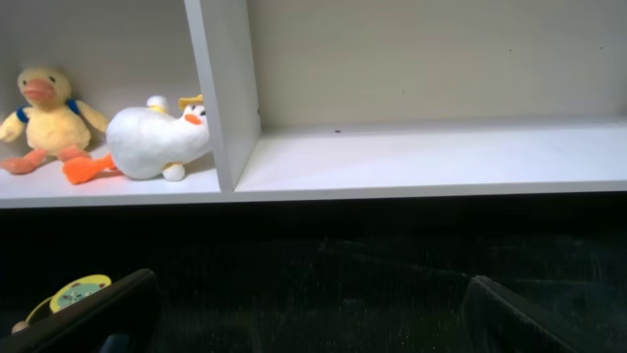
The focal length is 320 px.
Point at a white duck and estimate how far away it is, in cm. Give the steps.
Location: (152, 142)
Edge pixels: (135, 107), (137, 178)
Size in the image = √((137 − 135)² + (178 − 107)²) = 71 px
Actual size ≈ 7.6 cm
Distance = focal length × actual size ÷ size in the image = 320 × 7.6 ÷ 71 = 34.3 cm
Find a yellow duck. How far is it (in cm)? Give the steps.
Location: (44, 112)
Edge pixels: (37, 167), (70, 82)
Size in the image = √((70 − 37)² + (167 − 82)²) = 91 px
Actual size ≈ 11.2 cm
Distance = focal length × actual size ÷ size in the image = 320 × 11.2 ÷ 91 = 39.4 cm
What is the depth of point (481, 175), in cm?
32.2
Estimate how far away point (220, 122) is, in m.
0.297
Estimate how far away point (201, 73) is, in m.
0.276
